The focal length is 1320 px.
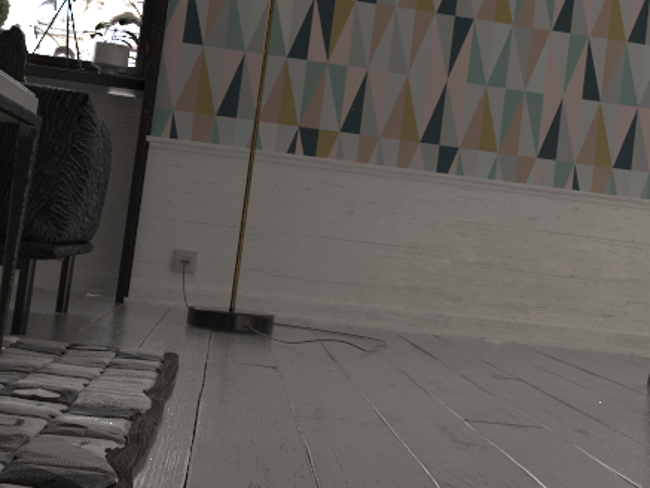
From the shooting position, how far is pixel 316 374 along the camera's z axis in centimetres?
301

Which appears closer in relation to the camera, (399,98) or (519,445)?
(519,445)

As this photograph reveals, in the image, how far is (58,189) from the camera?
3204 mm

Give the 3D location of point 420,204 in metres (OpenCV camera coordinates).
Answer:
(0.35, -0.15, 4.89)

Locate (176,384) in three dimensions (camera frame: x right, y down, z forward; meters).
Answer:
(-0.27, 0.26, 2.52)

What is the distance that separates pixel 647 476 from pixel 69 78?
3.29 metres

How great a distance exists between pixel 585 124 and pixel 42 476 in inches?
151

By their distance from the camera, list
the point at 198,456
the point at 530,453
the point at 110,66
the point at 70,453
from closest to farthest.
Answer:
the point at 70,453
the point at 198,456
the point at 530,453
the point at 110,66

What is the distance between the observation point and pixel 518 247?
4.92 metres

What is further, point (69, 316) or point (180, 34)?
point (180, 34)

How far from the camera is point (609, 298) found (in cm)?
495

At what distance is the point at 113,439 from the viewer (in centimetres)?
166

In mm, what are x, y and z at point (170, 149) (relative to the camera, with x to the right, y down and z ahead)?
(-549, -342, 4816)

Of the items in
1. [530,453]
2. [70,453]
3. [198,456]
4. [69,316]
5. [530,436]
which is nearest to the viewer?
[70,453]

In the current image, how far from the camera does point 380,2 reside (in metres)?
4.88

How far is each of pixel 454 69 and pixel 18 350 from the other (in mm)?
2606

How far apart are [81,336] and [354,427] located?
50.5 inches

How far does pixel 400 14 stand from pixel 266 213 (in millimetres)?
891

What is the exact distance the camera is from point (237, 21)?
4.84 m

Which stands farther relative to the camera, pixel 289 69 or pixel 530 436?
pixel 289 69

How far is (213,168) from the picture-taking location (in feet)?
15.9

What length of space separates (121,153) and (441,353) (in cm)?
173

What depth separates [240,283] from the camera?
485 centimetres
